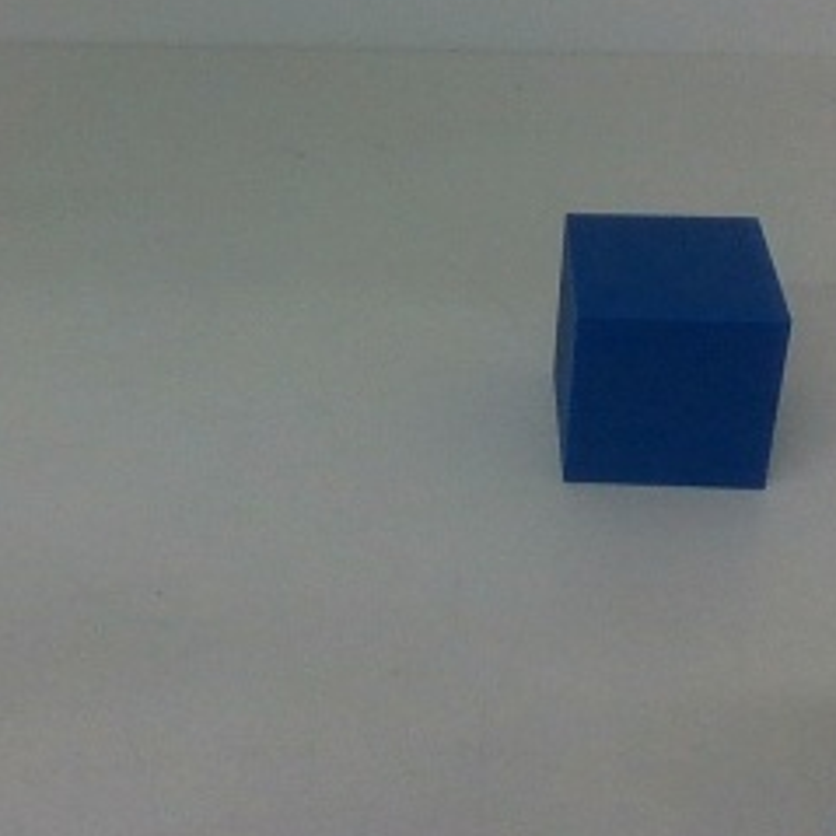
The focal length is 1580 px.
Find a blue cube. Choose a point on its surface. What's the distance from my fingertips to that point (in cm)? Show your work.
Where the fingertips would meet: pixel (421, 656), depth ≈ 11.9 cm
Blue cube: pixel (673, 348), depth ≈ 36.7 cm
Forward = object depth - fingertip depth = 36.7 - 11.9 = 24.8 cm
Right of the fingertips ≈ 7.2 cm
Down from the fingertips ≈ -0.5 cm
Straight-line distance = sqrt(forward^2 + right^2 + down^2) = sqrt(24.8^2 + 7.2^2 + (-0.5)^2) = 25.8 cm
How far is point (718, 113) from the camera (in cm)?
59.1
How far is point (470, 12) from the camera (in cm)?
63.6
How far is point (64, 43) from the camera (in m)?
0.64
